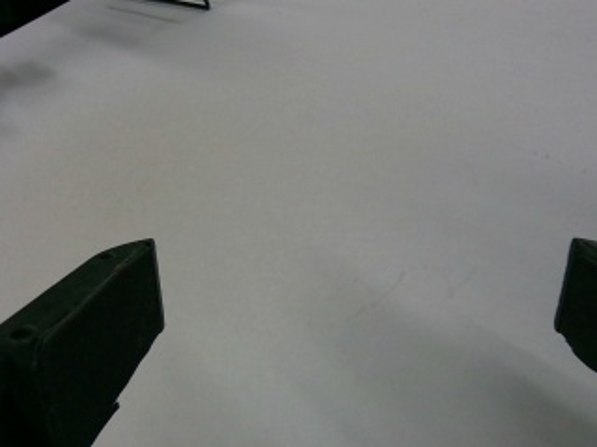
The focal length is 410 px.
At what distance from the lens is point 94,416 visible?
0.070 metres

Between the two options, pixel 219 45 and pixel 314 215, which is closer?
pixel 314 215

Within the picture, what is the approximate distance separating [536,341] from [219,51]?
0.961 feet

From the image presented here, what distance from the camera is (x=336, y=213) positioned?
175 mm

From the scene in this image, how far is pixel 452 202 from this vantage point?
0.524ft

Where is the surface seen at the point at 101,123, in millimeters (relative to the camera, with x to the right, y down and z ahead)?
(-141, -72, 298)

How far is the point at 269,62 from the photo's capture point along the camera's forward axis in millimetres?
281

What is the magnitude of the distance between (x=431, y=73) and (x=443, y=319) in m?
0.144

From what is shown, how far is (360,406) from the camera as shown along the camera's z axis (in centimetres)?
12.3

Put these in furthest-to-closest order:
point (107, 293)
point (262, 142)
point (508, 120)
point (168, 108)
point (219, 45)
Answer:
point (219, 45) → point (168, 108) → point (262, 142) → point (508, 120) → point (107, 293)

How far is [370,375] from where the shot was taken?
0.128 meters

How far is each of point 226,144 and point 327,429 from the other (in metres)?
0.163

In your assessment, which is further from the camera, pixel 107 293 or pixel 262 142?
pixel 262 142

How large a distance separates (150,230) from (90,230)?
4.0cm

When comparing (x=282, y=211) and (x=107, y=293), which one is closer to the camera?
(x=107, y=293)

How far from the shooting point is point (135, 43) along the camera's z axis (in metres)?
0.382

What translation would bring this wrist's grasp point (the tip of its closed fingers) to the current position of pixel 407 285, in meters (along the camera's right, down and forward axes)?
(0.024, 0.016, 0.032)

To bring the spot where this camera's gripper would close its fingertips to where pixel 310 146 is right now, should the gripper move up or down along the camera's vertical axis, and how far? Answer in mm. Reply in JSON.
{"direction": "up", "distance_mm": 47}

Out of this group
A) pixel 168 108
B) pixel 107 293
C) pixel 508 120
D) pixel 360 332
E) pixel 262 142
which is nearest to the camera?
pixel 107 293

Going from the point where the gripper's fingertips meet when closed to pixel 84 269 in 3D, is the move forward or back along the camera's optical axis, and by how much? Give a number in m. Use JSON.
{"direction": "back", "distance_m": 0.033}

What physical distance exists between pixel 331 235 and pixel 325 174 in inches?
1.48

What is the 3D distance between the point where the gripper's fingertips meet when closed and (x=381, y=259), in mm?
46

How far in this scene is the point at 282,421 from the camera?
0.128m

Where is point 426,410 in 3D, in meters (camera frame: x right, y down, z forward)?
(0.038, 0.055, 0.117)

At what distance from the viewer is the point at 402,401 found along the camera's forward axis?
12.1 centimetres

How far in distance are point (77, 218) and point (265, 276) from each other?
0.429ft

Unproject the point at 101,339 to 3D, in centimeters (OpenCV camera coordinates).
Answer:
(-3.4, 2.0, 7.3)
